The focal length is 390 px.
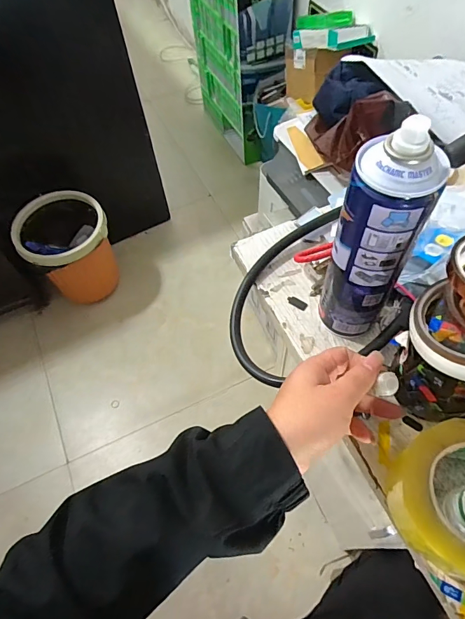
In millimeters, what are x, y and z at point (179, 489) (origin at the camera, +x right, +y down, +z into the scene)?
(-36, 122, 261)

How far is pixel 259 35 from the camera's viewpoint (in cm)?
137.1

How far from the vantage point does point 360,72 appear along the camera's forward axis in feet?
2.376

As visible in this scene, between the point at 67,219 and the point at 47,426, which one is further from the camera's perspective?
the point at 67,219

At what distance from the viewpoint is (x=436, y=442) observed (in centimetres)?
32.6

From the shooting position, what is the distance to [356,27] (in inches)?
42.47

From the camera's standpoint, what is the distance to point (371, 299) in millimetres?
372

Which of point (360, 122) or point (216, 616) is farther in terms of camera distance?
point (216, 616)

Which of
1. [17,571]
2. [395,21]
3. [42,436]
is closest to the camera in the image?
[17,571]

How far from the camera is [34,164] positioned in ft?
4.127

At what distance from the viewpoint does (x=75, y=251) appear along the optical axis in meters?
1.214

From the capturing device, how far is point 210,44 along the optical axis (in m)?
1.604

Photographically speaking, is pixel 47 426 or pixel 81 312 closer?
pixel 47 426

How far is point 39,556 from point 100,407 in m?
0.972

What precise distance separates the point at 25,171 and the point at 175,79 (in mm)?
1300

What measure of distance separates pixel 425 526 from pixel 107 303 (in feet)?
4.139

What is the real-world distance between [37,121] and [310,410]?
4.346ft

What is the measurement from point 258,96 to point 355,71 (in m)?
0.809

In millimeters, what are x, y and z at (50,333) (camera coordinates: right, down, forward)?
(-618, 83, 1331)

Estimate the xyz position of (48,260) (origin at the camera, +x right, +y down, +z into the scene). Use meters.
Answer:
(-0.531, -0.138, 1.139)

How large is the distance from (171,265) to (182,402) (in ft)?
1.613

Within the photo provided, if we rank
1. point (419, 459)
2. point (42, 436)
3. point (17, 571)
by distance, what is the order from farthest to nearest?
point (42, 436), point (419, 459), point (17, 571)

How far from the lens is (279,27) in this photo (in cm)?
137.5
